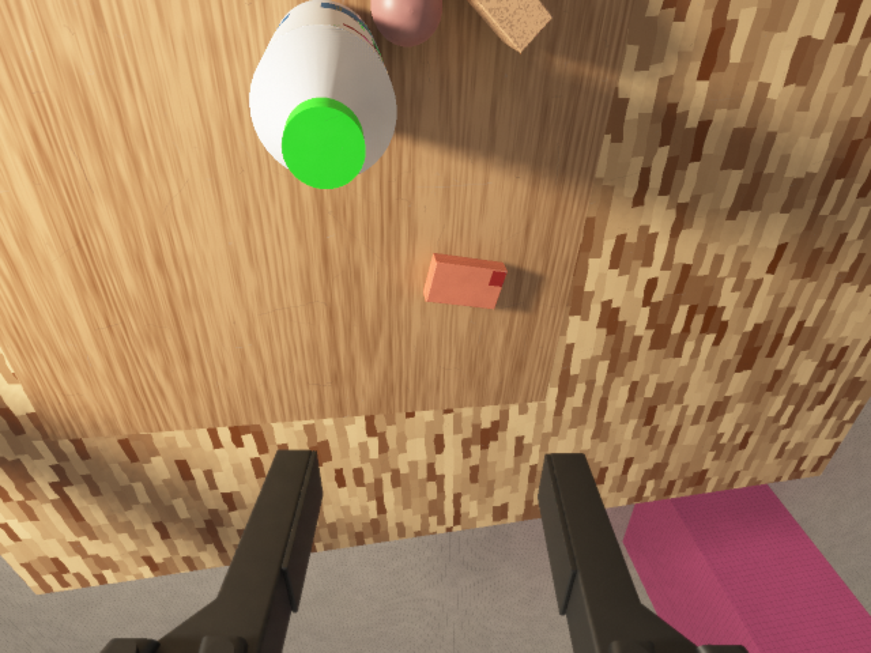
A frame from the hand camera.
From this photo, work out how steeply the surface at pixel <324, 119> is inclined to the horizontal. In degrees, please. 0°
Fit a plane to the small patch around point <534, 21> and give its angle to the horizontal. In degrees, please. 0°
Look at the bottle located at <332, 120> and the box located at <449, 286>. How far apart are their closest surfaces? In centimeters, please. 12.1 cm
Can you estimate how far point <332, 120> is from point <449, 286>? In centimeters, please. 23.8 cm
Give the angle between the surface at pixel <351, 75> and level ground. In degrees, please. 61°
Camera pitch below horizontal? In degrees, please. 53°
